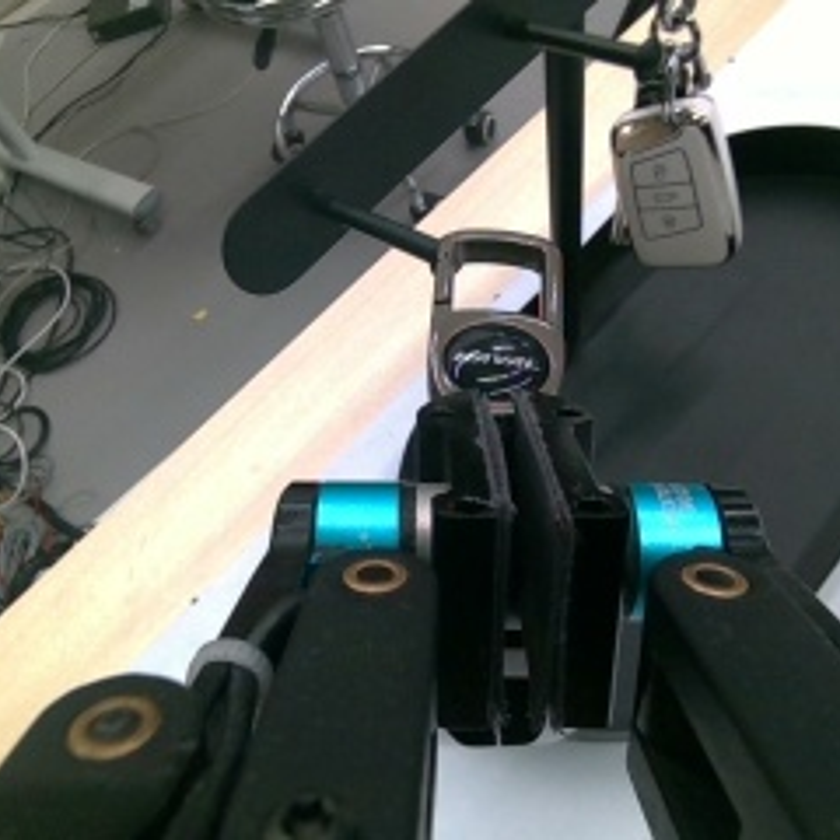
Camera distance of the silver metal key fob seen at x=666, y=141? From the lens, the silver metal key fob seen at x=666, y=141 is about 24.3 centimeters away.
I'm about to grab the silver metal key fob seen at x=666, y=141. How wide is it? The real width of the silver metal key fob seen at x=666, y=141 is roughly 3.7 centimeters.
